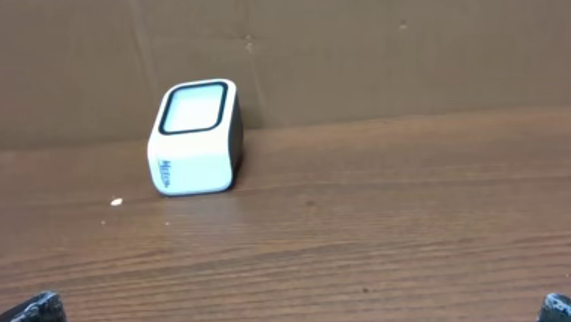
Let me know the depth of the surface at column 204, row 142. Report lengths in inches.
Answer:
~19.9 inches.
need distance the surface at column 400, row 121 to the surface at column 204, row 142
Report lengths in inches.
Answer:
~9.9 inches.
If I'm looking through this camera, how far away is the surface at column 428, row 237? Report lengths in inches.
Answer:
~15.7 inches.
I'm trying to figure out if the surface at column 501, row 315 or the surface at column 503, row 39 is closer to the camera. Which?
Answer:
The surface at column 501, row 315.
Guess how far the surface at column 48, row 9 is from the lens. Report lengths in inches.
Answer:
~25.1 inches.
